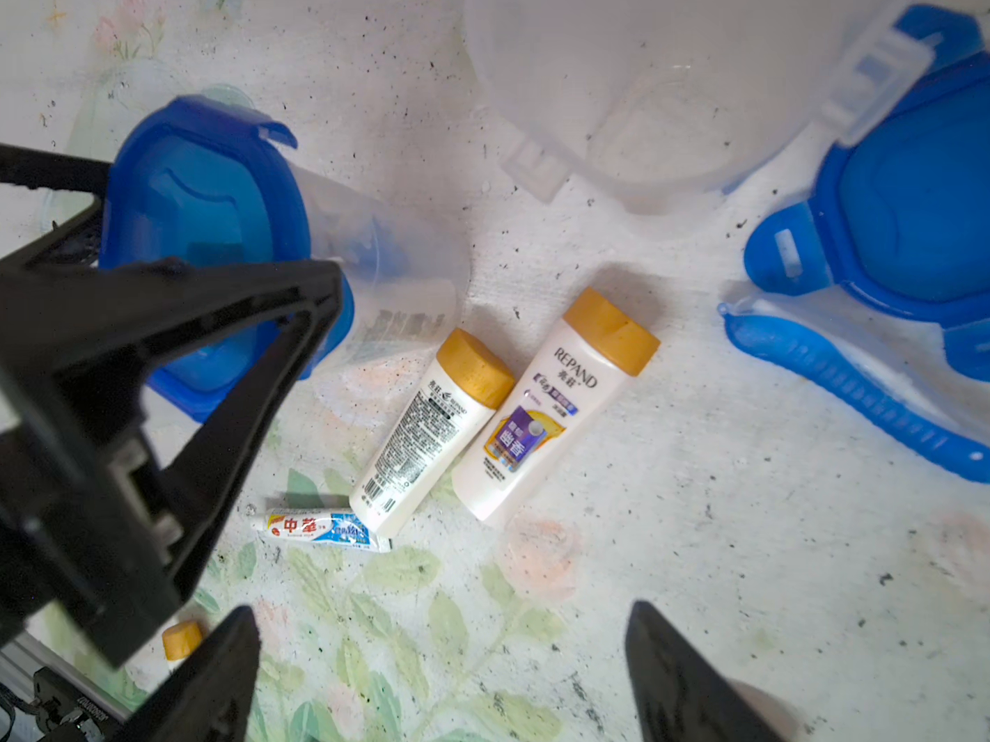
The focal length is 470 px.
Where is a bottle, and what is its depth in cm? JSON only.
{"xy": [468, 379], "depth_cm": 24.2}
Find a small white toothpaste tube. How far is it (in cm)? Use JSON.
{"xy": [333, 527], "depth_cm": 30.8}
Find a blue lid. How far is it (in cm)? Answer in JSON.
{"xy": [203, 191], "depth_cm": 13.6}
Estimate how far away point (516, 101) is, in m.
0.240
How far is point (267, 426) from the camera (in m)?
0.121
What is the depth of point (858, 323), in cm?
19.0
